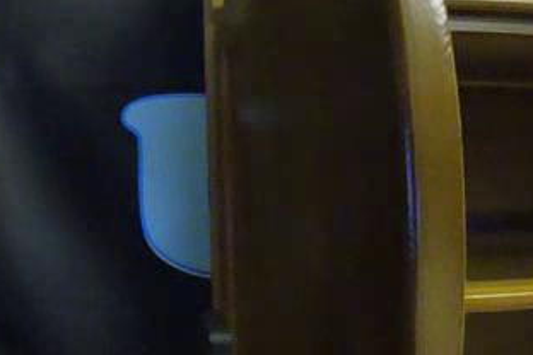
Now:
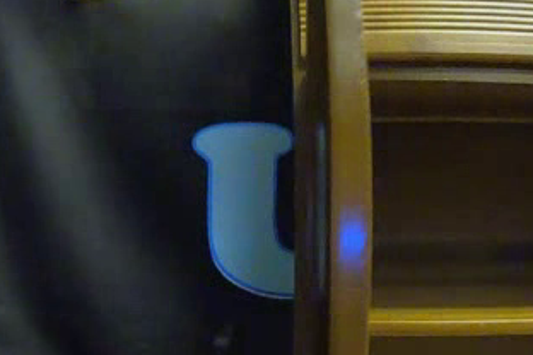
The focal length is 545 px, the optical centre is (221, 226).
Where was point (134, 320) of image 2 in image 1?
[67, 306]
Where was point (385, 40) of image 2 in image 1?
out of view
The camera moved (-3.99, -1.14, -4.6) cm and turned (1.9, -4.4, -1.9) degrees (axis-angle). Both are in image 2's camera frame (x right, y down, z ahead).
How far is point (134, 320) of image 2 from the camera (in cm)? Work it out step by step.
Same point in image 1: (67, 306)
Lens distortion: too large to triangulate
Estimated depth ≈ 92.5 cm
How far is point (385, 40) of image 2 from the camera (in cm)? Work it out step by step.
Same point in image 1: out of view, so can't triangulate
Estimated depth ≈ 40.6 cm
